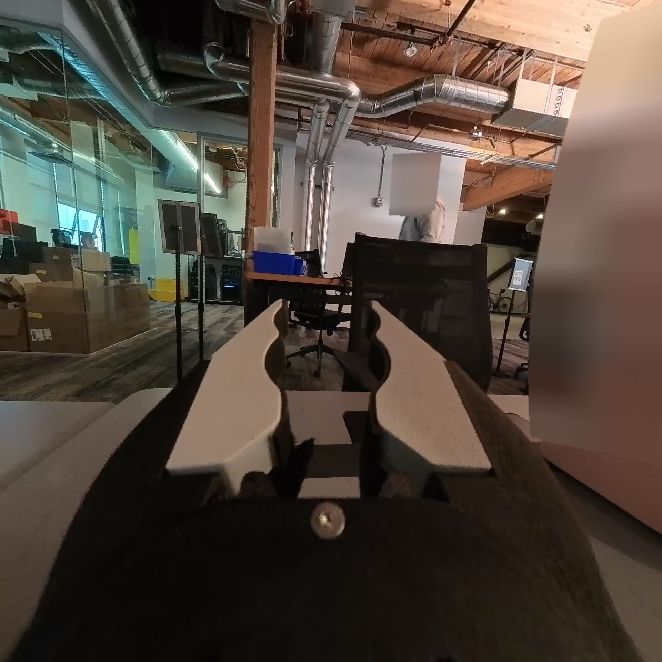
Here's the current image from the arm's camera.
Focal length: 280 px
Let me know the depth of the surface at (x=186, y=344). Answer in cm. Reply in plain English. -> From where the picture was taken, the surface at (x=186, y=344) is about 308.6 centimetres away.
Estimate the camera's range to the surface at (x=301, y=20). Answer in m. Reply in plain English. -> Seen from the camera, the surface at (x=301, y=20) lies at a depth of 2.463 metres.
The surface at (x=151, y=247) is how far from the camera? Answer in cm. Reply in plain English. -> The surface at (x=151, y=247) has a depth from the camera of 370.2 centimetres.
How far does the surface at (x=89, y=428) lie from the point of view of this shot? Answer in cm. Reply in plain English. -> The camera is separated from the surface at (x=89, y=428) by 27.9 centimetres.
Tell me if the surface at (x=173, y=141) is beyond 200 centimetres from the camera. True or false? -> True
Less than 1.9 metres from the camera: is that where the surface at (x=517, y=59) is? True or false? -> False
